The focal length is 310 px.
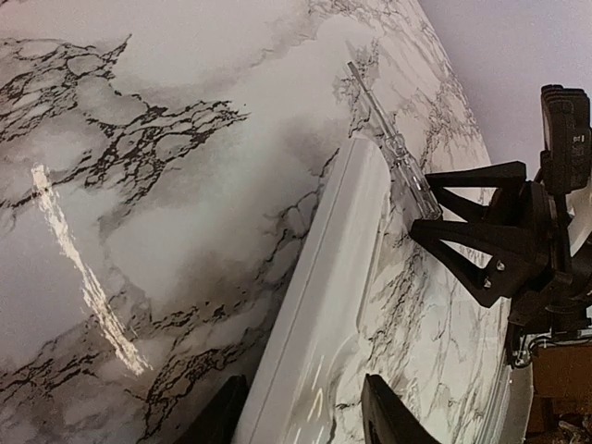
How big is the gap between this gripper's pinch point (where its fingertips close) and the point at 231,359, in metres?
0.027

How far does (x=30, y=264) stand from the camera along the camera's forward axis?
0.061 meters

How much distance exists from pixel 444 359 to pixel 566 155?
17.5 cm

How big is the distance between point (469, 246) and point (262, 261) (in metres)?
0.127

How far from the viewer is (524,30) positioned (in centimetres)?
40.9

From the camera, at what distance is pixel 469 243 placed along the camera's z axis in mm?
168

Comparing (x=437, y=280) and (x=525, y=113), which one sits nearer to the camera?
(x=437, y=280)

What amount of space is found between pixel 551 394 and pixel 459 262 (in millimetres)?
2908

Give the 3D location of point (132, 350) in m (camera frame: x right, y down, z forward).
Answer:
(-0.048, 0.035, 0.076)

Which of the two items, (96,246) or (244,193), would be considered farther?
(244,193)

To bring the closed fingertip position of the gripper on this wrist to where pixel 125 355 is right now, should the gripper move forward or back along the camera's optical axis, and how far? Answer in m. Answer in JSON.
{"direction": "back", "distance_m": 0.019}

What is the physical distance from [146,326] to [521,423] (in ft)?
2.734

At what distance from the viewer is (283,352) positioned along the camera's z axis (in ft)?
0.257

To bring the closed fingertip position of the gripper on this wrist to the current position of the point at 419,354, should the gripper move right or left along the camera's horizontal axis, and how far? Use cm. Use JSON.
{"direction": "right", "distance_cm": 7.7}

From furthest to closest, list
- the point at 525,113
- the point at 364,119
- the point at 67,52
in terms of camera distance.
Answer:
1. the point at 525,113
2. the point at 364,119
3. the point at 67,52

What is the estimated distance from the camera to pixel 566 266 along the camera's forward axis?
136 mm

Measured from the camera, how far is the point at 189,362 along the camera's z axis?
0.087 m

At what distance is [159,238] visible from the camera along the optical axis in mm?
89

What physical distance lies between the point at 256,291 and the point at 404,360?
0.115 m

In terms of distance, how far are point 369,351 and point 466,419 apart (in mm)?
205

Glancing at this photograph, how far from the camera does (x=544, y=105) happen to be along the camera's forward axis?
4.60 inches

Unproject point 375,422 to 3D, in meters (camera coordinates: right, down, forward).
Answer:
(0.021, 0.057, 0.078)

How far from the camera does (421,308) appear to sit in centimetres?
19.7

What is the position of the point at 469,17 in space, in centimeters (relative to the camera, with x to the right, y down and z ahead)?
(33.4, -42.1, 46.1)

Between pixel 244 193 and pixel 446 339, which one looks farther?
pixel 446 339

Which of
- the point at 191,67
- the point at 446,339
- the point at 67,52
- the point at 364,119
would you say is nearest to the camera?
the point at 67,52

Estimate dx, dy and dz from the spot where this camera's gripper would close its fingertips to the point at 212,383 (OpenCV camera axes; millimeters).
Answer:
(-30, -3, -2)
